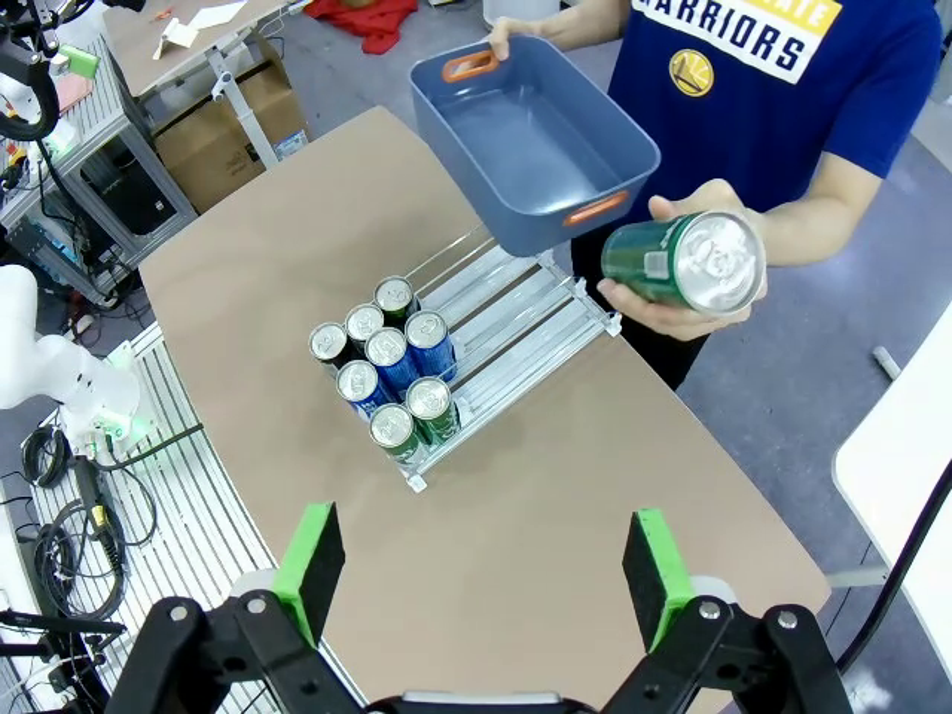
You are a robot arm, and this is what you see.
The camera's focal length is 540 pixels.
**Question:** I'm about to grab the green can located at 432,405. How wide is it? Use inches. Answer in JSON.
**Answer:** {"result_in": 1.8}

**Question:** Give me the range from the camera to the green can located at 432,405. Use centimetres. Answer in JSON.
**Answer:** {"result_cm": 60.8}

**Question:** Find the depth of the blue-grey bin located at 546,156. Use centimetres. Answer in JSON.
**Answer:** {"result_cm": 64.1}

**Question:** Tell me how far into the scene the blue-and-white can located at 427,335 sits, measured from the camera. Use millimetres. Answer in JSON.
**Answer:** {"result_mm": 642}

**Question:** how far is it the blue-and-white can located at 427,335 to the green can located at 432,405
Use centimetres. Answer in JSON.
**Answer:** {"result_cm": 8.9}

